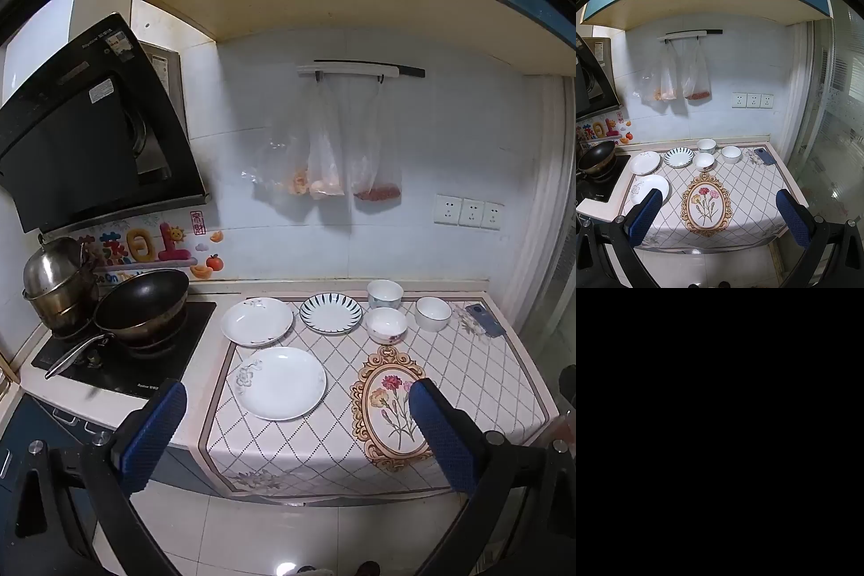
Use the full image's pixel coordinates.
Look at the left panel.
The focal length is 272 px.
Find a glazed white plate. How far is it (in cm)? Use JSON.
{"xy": [280, 382], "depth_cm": 61.3}
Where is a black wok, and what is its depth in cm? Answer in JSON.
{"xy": [142, 306], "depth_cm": 77.1}
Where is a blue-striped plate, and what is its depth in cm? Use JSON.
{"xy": [330, 312], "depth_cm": 81.2}
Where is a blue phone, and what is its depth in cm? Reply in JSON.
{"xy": [486, 320], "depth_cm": 72.2}
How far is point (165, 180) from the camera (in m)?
0.613
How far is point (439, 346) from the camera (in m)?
0.669
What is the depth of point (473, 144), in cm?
57.2
